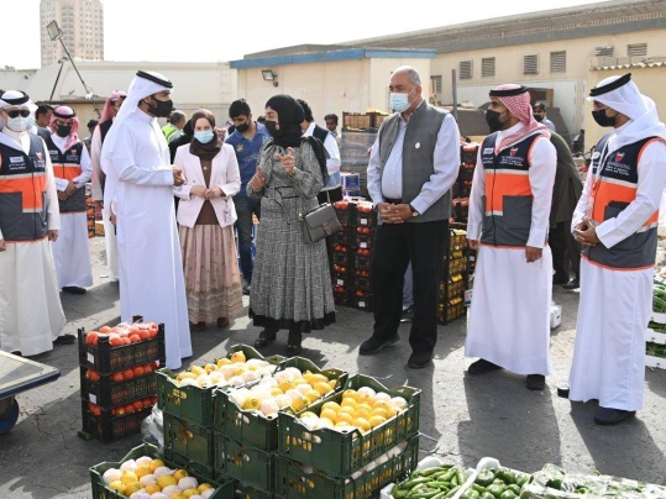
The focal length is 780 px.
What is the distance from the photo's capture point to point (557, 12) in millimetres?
36937

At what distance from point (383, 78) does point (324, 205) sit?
56.2ft

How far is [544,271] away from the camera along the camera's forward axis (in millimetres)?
6316

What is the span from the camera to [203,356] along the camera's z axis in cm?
726

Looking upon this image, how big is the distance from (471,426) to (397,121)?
106 inches

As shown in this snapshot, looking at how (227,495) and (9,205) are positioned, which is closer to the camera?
(227,495)

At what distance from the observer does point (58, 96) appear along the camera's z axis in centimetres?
3533

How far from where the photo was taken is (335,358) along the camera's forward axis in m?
7.22

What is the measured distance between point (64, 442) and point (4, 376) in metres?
0.63

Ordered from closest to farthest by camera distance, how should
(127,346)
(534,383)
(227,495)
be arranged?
(227,495) < (127,346) < (534,383)

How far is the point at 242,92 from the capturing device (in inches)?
1134

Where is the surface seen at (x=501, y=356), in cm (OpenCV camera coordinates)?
(141, 90, 660)

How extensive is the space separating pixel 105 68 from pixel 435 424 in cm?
3614

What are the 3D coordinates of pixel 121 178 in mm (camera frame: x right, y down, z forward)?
(-1742, -586, 6442)

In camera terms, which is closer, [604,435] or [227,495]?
[227,495]

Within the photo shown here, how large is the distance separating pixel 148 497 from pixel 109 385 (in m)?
1.48

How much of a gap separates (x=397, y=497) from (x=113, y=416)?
233 centimetres

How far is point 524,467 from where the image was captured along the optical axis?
503 cm

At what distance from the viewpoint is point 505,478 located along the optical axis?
404cm

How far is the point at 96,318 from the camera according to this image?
28.3ft

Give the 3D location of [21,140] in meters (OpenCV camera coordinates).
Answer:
(-2.77, -0.97, 6.95)

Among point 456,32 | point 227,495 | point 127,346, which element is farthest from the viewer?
point 456,32

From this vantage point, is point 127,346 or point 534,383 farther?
point 534,383
